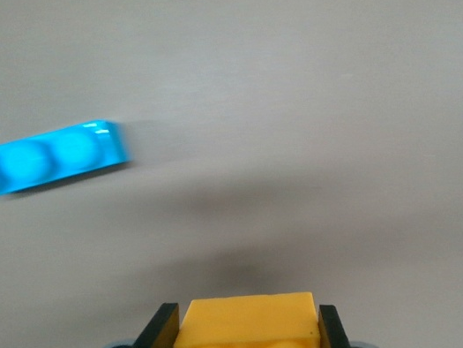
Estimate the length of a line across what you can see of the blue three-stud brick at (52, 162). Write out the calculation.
Real size ~ 3.1 cm
Opposite edges: (45, 133), (57, 179)
Size in the image = sqrt((57 - 45)**2 + (179 - 133)**2) = 48 px
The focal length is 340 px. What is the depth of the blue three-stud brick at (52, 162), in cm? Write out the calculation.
Distance from the camera = focal length * real size / size in the image = 340 * 3.1 / 48 = 22.0 cm
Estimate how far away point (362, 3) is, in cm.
27.3
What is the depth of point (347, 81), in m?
0.282
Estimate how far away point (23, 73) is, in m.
0.247
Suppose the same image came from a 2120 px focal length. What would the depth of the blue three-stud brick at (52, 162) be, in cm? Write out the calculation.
Distance from the camera = focal length * real size / size in the image = 2120 * 3.1 / 48 = 136.9 cm
